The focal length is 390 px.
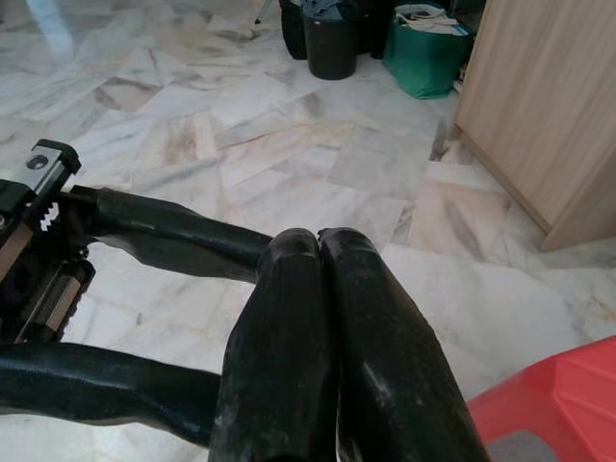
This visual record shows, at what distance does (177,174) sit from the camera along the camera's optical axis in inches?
55.80

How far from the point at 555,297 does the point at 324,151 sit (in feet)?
2.871

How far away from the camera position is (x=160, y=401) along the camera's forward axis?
0.319 ft

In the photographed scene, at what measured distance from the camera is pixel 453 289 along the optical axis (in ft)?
3.436

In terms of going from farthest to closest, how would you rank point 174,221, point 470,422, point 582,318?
point 582,318 → point 174,221 → point 470,422

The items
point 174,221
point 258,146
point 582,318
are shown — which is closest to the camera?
point 174,221

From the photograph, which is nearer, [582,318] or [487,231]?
[582,318]

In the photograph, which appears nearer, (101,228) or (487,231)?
(101,228)

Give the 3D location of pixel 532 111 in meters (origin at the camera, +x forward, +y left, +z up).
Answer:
(1.042, -0.614, 0.315)

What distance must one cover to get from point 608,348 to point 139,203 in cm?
58.6

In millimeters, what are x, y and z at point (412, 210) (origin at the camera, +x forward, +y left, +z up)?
(1240, -340, 54)

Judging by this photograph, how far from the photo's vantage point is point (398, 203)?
1261 millimetres

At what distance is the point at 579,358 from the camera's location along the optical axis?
1.575 ft

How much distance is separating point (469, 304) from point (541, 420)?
598mm

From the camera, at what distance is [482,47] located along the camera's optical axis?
46.26 inches

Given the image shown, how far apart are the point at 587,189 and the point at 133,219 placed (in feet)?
3.621

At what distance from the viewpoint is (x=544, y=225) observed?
1099 millimetres

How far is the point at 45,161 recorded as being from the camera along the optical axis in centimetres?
13.0

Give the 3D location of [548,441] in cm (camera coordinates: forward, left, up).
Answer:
(42.6, -26.7, -23.6)

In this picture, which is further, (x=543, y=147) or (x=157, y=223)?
(x=543, y=147)

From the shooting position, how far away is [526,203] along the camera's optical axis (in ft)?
3.766

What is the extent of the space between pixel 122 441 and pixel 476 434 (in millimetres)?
963

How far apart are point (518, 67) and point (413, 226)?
523 mm
